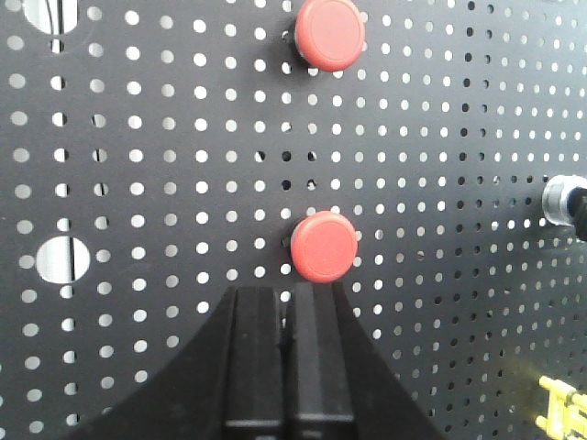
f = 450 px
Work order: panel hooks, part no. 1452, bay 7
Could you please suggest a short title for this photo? Gripper facing a black pegboard
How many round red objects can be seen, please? There are two round red objects.
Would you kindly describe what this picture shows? A dark gripper points towards a black perforated board with round red and white pieces on it, and a bright yellow object sits near the lower right.
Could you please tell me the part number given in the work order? The part number is 1452.
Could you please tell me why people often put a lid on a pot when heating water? A lid keeps the heat in, so the water boils sooner.
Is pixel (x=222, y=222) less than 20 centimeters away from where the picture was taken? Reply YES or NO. NO
